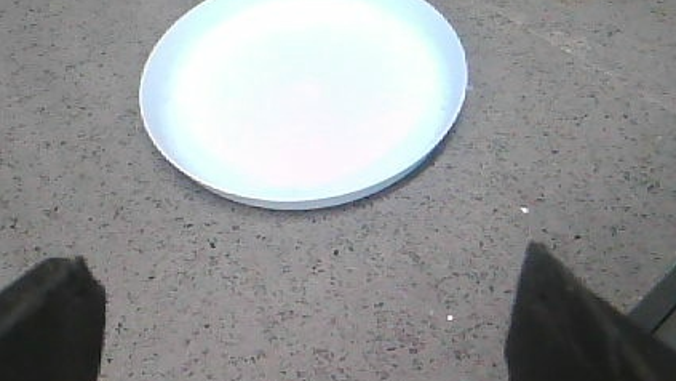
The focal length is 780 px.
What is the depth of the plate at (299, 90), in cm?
43.2
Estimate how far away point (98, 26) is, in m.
0.51
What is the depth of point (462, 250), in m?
0.37
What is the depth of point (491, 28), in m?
0.48
